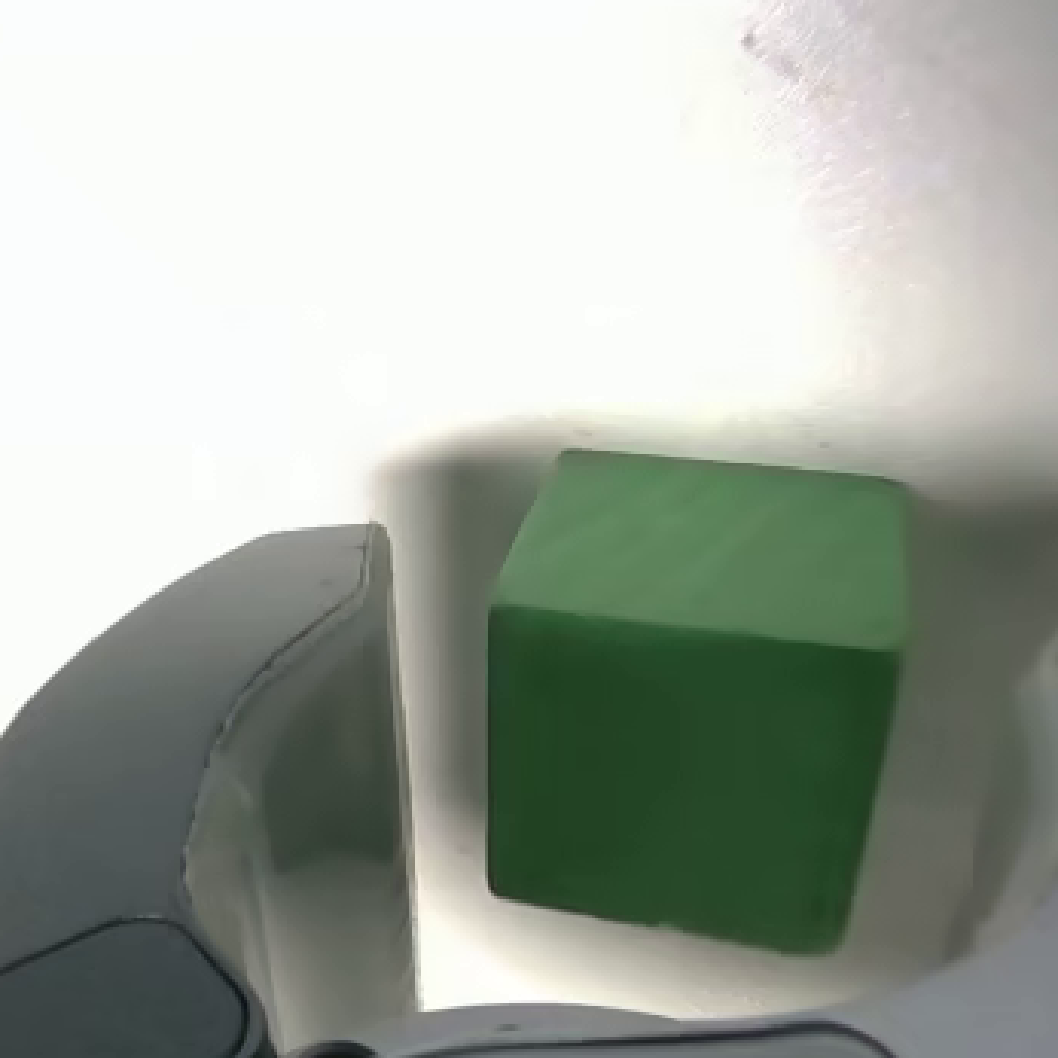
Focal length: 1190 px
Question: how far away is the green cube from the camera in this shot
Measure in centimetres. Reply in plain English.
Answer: That's 11.5 centimetres.

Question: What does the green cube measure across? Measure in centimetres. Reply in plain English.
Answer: 3.9 centimetres or so.

